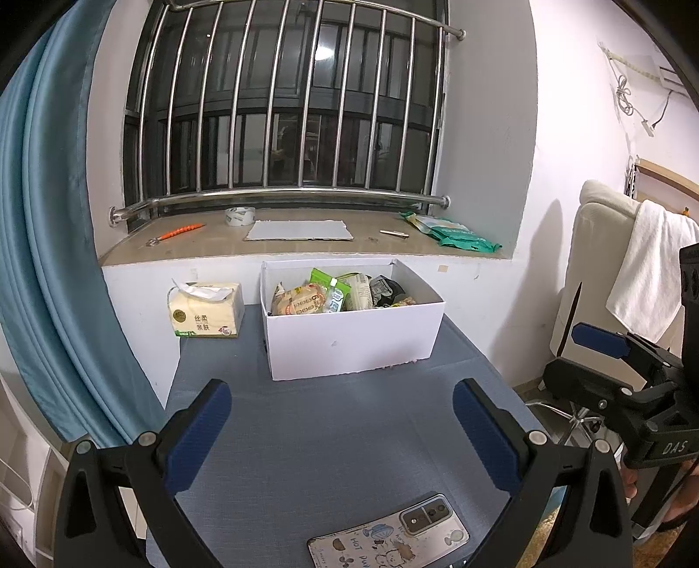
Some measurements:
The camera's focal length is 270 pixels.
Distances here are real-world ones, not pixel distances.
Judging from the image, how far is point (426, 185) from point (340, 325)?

About 33 in.

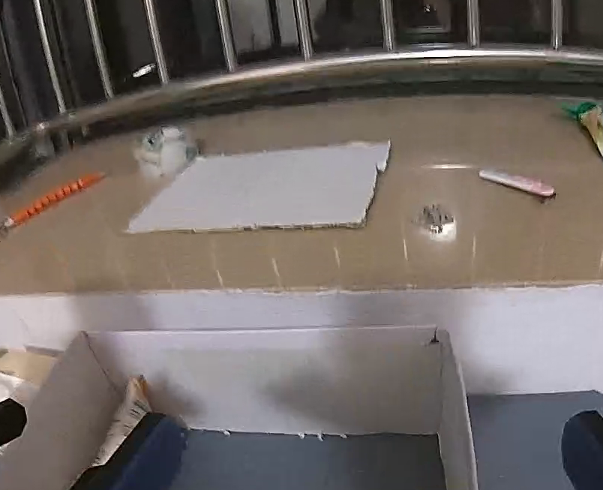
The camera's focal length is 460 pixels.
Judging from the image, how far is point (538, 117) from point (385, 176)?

About 12 in.

